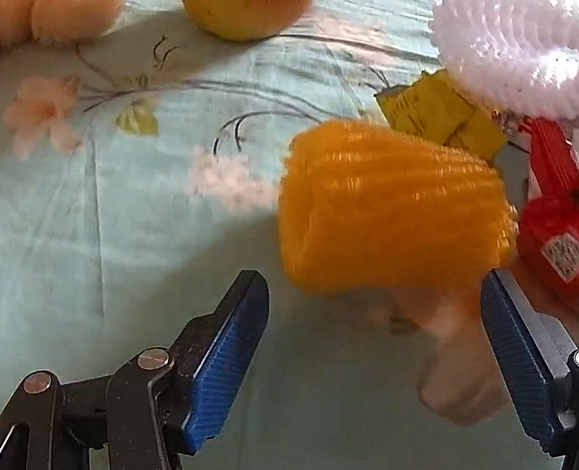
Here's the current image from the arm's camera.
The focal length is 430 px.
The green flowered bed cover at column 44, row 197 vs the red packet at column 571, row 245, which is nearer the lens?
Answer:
the red packet
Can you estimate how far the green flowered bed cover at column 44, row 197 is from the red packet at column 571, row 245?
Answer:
214 millimeters
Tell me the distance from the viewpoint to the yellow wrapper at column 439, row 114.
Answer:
165 millimeters
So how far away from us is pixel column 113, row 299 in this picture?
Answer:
147 millimeters
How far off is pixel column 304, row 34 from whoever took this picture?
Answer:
255 millimeters
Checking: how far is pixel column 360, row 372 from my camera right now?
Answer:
139 millimeters
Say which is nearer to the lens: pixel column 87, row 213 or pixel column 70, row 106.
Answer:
pixel column 87, row 213
